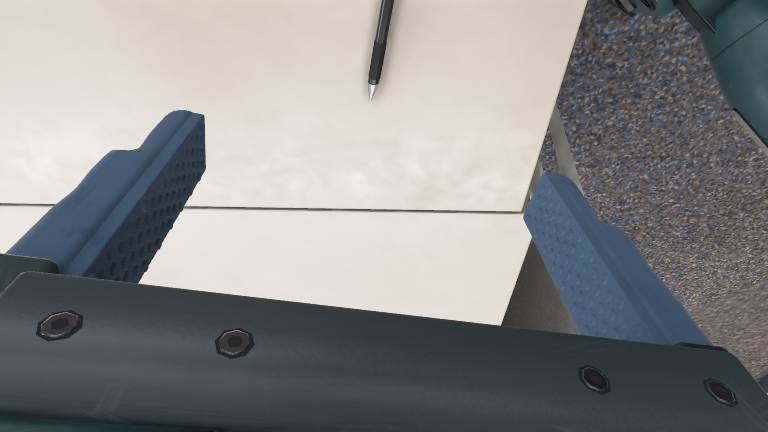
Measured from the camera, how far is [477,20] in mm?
330

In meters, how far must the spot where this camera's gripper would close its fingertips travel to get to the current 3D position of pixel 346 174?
0.276

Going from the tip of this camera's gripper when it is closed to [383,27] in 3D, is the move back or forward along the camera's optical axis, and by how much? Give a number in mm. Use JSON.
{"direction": "forward", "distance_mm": 173}

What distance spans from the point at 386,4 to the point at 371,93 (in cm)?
6.9

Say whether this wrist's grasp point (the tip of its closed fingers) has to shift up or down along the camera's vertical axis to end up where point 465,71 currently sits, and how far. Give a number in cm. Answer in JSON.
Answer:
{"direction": "up", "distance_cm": 9.9}

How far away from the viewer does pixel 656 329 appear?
9.8cm

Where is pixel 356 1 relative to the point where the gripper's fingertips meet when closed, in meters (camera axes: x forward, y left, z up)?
(0.169, 0.017, 0.137)

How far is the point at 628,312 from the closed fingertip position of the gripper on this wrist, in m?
0.084

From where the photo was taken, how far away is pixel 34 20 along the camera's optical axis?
328 millimetres

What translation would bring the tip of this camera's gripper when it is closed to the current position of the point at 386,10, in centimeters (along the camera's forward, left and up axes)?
(16.5, -0.4, 12.8)

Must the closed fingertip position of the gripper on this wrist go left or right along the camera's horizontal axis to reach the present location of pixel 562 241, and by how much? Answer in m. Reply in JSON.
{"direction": "right", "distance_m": 0.055}

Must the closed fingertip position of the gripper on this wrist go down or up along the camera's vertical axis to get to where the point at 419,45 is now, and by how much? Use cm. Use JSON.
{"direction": "up", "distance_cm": 11.4}

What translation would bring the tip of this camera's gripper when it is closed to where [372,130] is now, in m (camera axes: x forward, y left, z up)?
(0.241, 0.008, 0.059)

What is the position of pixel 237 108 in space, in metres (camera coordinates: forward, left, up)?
(0.378, 0.122, 0.090)

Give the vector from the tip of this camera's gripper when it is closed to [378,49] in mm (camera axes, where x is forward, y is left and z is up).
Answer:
(183, 2, 108)

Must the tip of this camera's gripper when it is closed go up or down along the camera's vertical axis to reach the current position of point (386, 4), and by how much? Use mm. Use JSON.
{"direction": "up", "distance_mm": 131}

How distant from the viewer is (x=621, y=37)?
105.9 centimetres

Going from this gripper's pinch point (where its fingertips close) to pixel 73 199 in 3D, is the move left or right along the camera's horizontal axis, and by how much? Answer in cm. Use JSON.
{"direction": "left", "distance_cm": 6.2}
